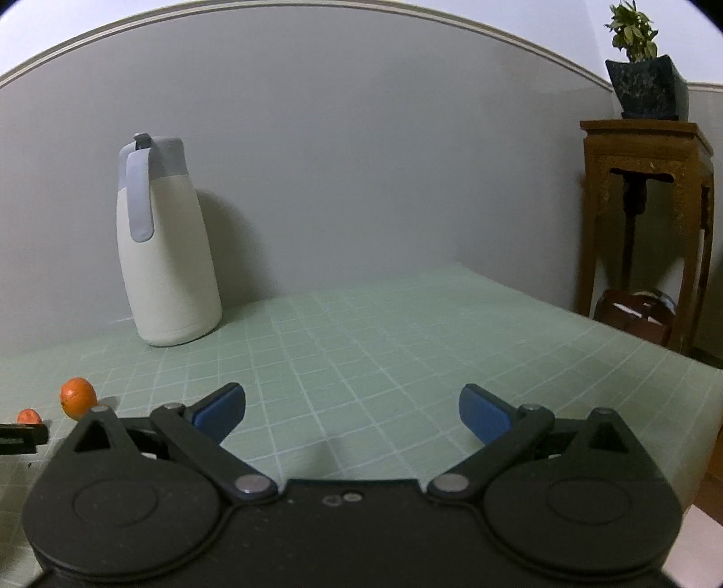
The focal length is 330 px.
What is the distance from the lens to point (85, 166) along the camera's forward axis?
37.9 cm

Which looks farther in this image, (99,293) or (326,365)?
(99,293)

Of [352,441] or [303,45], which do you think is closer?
[352,441]

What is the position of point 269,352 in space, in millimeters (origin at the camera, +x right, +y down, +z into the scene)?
(-93, 49, 361)

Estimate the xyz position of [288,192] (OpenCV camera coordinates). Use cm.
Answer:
(-10.3, -18.4, 51.1)

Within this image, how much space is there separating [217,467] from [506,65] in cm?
85.7

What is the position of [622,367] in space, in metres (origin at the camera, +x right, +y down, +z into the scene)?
(0.265, 0.059, 0.249)

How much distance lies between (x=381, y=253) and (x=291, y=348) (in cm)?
29.2

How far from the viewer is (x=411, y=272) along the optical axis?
0.622 m

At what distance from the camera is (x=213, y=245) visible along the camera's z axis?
0.493 metres

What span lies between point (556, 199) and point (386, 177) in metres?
0.480

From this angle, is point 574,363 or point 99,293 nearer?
point 574,363

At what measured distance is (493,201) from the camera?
0.640 metres

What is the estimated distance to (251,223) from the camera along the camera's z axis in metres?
0.505

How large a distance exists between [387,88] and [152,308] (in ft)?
1.701

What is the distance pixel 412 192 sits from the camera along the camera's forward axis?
578mm

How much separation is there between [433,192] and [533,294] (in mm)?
387

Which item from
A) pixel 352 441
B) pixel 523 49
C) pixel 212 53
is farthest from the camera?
pixel 523 49

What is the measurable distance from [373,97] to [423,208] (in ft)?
0.733

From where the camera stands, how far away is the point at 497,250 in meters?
0.677

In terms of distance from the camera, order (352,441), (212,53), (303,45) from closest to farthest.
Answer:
(352,441)
(212,53)
(303,45)

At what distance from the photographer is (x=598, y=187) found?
1.948ft

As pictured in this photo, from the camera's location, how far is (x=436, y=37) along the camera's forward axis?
1.631 feet
